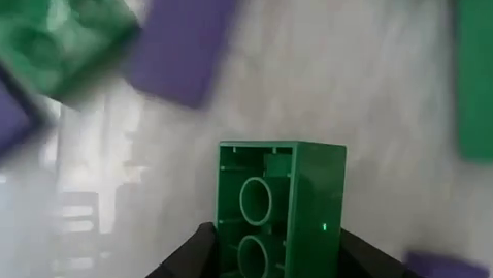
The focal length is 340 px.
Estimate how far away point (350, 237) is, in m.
0.092
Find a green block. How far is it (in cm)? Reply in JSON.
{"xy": [282, 177], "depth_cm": 8.4}
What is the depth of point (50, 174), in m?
0.105
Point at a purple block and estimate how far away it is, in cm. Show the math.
Location: (171, 71)
Endpoints: (143, 27), (222, 53)
Size in pixels = sqrt((222 - 143)^2 + (53 - 27)^2) = 83 px
True size: about 2.4 cm
Distance from the camera = focal length * true size / size in pixels = 340 * 2.4 / 83 = 9.8 cm
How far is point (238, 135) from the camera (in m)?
0.114
